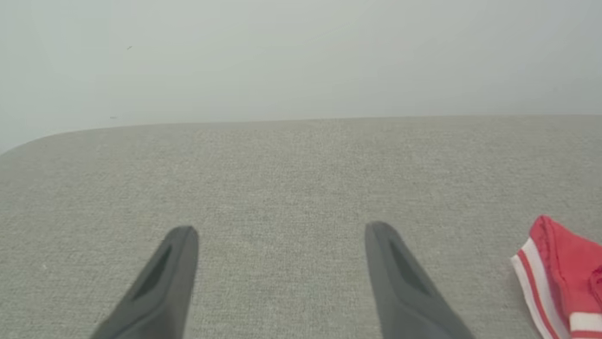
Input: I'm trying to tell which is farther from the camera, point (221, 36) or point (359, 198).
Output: It's point (221, 36).
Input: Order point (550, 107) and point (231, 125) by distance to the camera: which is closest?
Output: Should be point (231, 125).
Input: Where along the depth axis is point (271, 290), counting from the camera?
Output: That's 241 mm.
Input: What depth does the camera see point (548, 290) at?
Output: Estimated at 205 mm.
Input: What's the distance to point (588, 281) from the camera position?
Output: About 190 mm from the camera.
